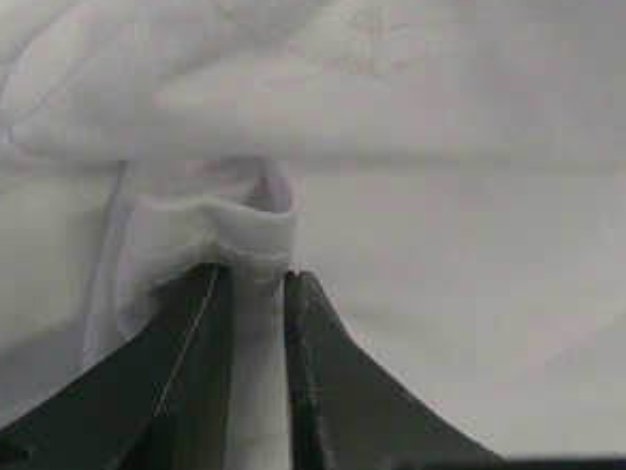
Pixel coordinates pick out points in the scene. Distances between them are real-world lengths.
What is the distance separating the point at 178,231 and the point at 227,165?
19mm

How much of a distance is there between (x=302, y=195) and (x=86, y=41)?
52 millimetres

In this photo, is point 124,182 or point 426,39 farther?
point 426,39

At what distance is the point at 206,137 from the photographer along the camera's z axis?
0.477 ft

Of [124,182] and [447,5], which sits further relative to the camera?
[447,5]

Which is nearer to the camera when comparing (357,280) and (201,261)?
(201,261)

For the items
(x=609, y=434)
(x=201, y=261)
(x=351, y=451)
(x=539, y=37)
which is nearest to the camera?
(x=351, y=451)

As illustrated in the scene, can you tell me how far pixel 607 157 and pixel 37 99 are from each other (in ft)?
0.477

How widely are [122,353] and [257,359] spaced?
5.9 cm

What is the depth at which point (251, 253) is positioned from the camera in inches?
5.93

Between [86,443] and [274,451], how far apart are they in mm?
89

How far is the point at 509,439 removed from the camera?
20.1cm

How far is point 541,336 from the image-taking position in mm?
204

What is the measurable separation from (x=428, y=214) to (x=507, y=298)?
0.103ft

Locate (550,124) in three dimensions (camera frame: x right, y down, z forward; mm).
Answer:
(56, -26, 198)

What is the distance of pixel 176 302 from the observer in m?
0.125

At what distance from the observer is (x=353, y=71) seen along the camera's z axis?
0.166 metres

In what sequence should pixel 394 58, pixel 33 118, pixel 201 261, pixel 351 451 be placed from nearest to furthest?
pixel 351 451 → pixel 33 118 → pixel 201 261 → pixel 394 58

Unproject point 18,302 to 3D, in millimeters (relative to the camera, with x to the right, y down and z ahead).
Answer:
(-48, 11, 135)

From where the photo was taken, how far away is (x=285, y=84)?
6.13 inches

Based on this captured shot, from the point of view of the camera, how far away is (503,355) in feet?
0.648

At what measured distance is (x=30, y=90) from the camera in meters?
0.125

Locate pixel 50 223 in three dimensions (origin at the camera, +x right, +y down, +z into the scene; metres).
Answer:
(-0.043, -0.002, 0.137)
